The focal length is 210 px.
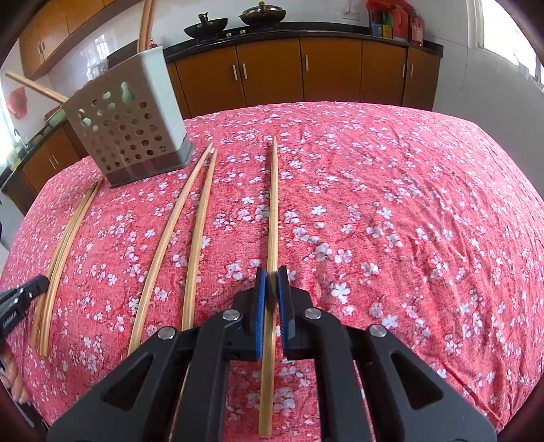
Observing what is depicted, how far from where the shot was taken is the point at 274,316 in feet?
0.370

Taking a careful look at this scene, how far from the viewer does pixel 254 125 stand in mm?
271

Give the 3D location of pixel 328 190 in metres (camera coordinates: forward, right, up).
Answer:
(0.176, 0.049, 0.026)

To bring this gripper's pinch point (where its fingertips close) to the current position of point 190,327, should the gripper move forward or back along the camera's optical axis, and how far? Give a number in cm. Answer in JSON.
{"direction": "back", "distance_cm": 1.8}

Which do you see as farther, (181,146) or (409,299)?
(181,146)

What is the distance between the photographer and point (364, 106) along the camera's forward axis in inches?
11.91

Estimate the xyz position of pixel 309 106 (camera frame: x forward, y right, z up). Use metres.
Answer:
(0.303, 0.061, 0.187)

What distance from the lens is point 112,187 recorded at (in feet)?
0.740

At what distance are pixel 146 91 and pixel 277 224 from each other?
0.583 feet

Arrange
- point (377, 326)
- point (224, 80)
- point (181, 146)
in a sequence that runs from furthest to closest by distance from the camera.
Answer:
point (224, 80) > point (181, 146) > point (377, 326)

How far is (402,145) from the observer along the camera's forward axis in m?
0.219

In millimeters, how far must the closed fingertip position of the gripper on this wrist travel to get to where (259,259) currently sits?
18

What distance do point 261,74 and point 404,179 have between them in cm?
124.1

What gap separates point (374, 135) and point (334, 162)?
0.314 ft

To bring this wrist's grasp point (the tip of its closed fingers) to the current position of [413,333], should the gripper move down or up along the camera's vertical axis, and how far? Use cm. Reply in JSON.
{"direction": "down", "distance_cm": 3.2}

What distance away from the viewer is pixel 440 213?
0.476 ft

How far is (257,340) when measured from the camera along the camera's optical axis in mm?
68

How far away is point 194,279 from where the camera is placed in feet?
0.435

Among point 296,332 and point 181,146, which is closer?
point 296,332

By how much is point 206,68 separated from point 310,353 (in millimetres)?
1386

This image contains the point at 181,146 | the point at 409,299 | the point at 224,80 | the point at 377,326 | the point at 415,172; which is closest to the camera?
the point at 377,326

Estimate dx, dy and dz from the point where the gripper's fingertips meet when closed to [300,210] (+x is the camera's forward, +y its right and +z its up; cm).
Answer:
(3.5, 2.1, 4.5)

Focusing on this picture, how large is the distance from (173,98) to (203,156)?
0.270ft

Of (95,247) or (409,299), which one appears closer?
(409,299)

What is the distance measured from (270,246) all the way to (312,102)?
0.289m

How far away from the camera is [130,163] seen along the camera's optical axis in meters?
0.207

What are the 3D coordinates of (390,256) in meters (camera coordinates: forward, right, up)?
(0.129, 0.083, -0.025)
